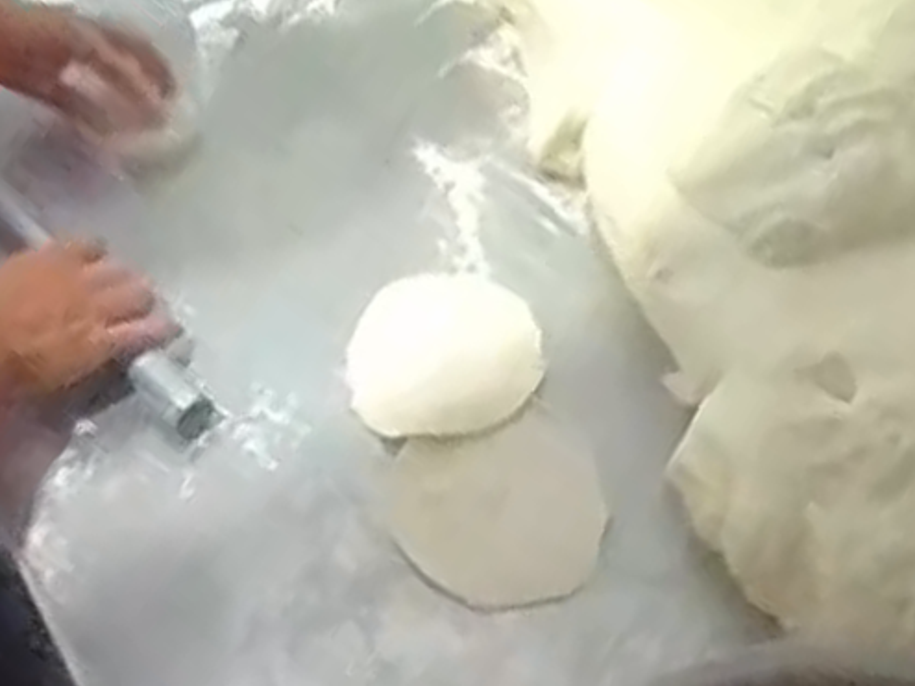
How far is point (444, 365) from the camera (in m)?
0.855
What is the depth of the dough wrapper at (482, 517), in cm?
79.6
